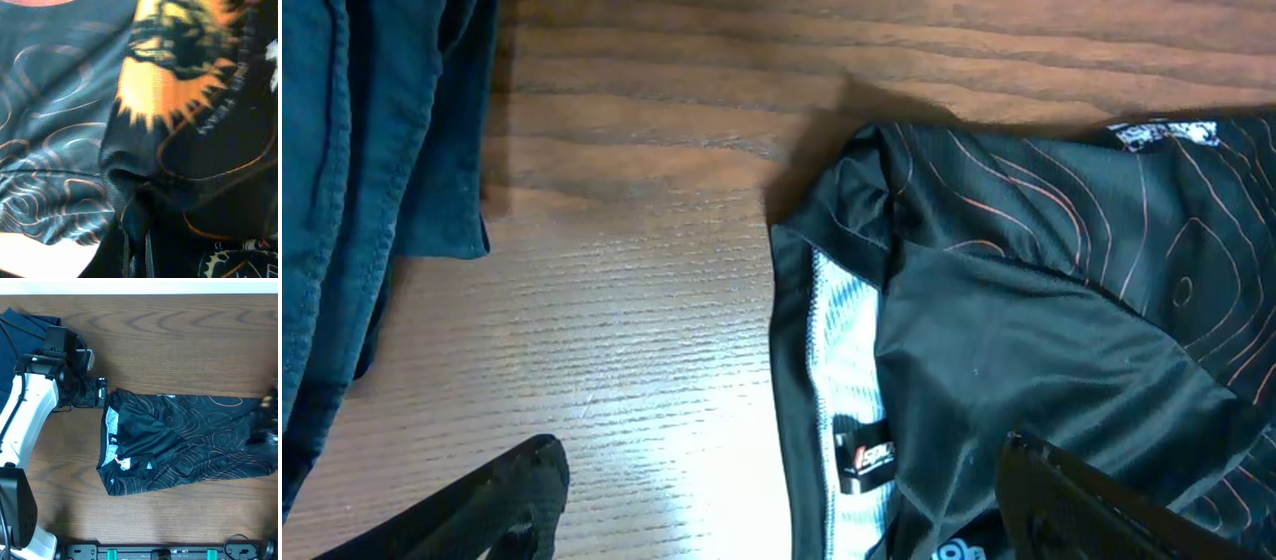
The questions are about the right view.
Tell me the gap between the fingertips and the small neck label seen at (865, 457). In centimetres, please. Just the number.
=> 13.4
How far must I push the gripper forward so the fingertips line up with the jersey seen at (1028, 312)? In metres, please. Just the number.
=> 0.114
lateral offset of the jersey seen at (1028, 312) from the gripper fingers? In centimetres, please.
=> right: 10.4
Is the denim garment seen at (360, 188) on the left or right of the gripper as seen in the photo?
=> left
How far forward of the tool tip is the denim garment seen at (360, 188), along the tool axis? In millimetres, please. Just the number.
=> 50
